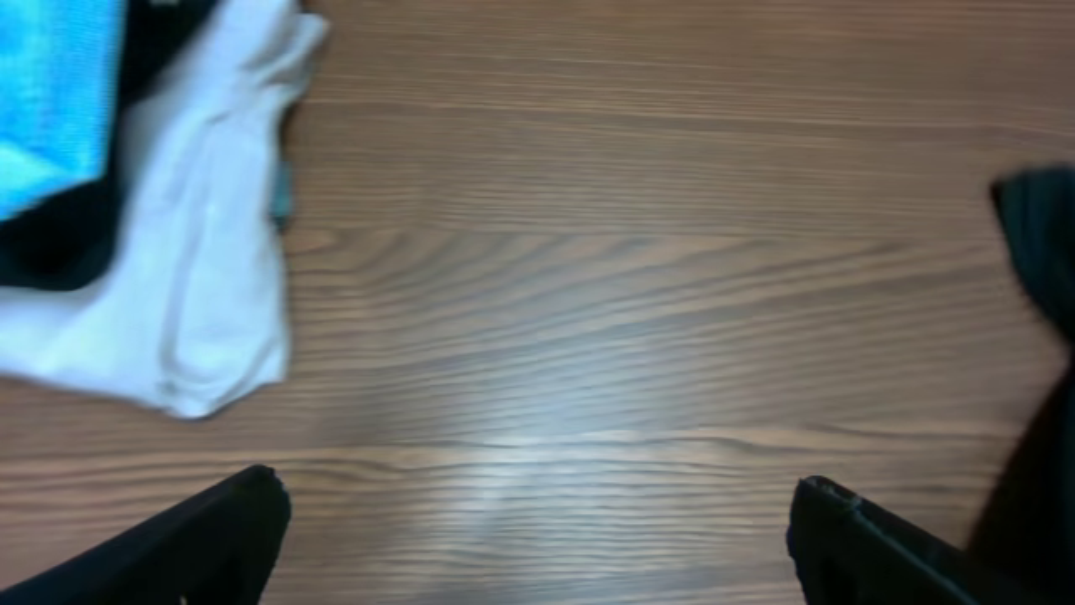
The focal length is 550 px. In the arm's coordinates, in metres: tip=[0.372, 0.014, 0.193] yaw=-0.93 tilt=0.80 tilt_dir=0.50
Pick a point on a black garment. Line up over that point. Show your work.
Black garment: pixel (57, 241)
Going straight down, the gripper lands at: (483, 494)
Gap right in the picture ≈ -0.177 m
Gap up in the picture ≈ 0.095 m
Picture right, in the arm's axes = (cos(yaw), sin(yaw)) = (cos(-0.93), sin(-0.93)) = (0.598, -0.802)
Picture up, in the arm's axes = (-sin(yaw), cos(yaw)) = (0.802, 0.598)
Move = gap right * picture right + gap up * picture up = -0.177 * (0.598, -0.802) + 0.095 * (0.802, 0.598) = (-0.030, 0.199) m
Goal = tip + move = (0.372, 0.014) + (-0.030, 0.199) = (0.342, 0.213) m
Distance to move = sqrt((-0.030)^2 + 0.199^2) = 0.201 m
Lined up already (within 0.02 m)? 0.201 >= 0.02, so no
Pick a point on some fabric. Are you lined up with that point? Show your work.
Fabric: pixel (165, 336)
Going straight down, the gripper lands at: (483, 494)
Gap right in the picture ≈ -0.150 m
Gap up in the picture ≈ 0.067 m
Picture right, in the arm's axes = (cos(yaw), sin(yaw)) = (cos(-0.93), sin(-0.93)) = (0.598, -0.802)
Picture up, in the arm's axes = (-sin(yaw), cos(yaw)) = (0.802, 0.598)
Move = gap right * picture right + gap up * picture up = -0.150 * (0.598, -0.802) + 0.067 * (0.802, 0.598) = (-0.036, 0.160) m
Goal = tip + move = (0.372, 0.014) + (-0.036, 0.160) = (0.336, 0.174) m
Distance to move = sqrt((-0.036)^2 + 0.160^2) = 0.164 m
Lined up (within 0.02 m)? 0.164 >= 0.02, so no
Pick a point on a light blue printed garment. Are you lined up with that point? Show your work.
Light blue printed garment: pixel (61, 34)
Going straight down, the gripper lands at: (483, 494)
Gap right in the picture ≈ -0.158 m
Gap up in the picture ≈ 0.150 m
Picture right, in the arm's axes = (cos(yaw), sin(yaw)) = (cos(-0.93), sin(-0.93)) = (0.598, -0.802)
Picture up, in the arm's axes = (-sin(yaw), cos(yaw)) = (0.802, 0.598)
Move = gap right * picture right + gap up * picture up = -0.158 * (0.598, -0.802) + 0.150 * (0.802, 0.598) = (0.026, 0.216) m
Goal = tip + move = (0.372, 0.014) + (0.026, 0.216) = (0.398, 0.230) m
Distance to move = sqrt(0.026^2 + 0.216^2) = 0.218 m
Lined up (within 0.02 m)? 0.218 >= 0.02, so no
